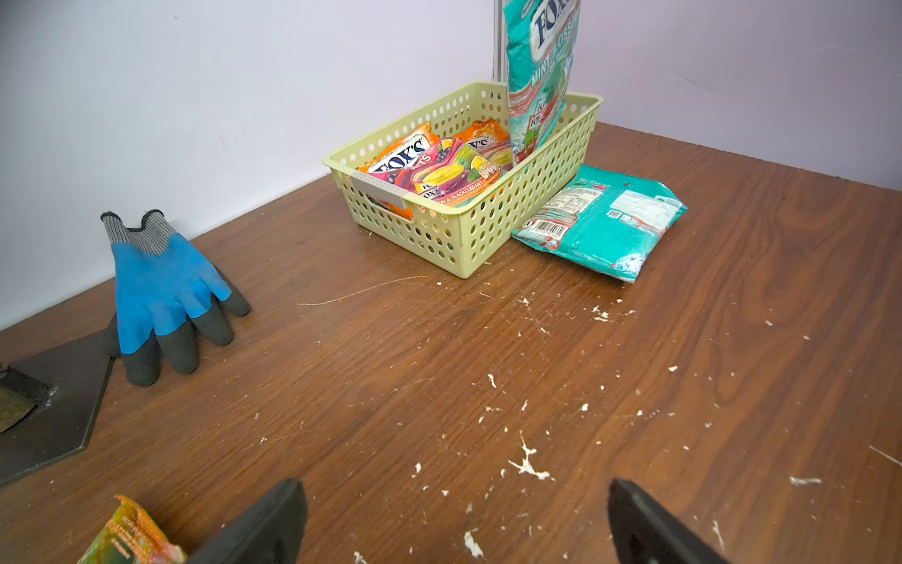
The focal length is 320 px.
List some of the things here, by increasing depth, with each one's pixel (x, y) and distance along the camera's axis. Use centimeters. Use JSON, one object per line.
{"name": "orange candy bag", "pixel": [130, 536], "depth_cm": 19.6}
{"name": "teal candy bag", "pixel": [541, 34], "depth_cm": 27.3}
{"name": "light green plastic basket", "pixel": [458, 240], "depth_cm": 29.9}
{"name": "blue glove", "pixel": [166, 288], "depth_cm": 33.1}
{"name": "teal candy bag", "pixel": [609, 223], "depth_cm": 33.1}
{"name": "orange candy bag", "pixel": [451, 173], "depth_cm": 37.9}
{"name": "orange candy bag", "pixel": [402, 153], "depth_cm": 41.1}
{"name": "orange candy bag", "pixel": [488, 137], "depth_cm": 51.0}

